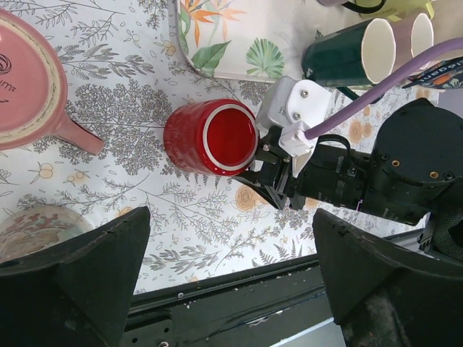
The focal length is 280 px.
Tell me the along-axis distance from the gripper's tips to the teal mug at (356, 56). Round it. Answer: 27cm
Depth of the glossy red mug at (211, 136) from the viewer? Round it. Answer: 28cm
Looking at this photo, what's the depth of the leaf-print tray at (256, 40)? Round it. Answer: 40cm
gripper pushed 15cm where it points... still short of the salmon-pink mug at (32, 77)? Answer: Nope
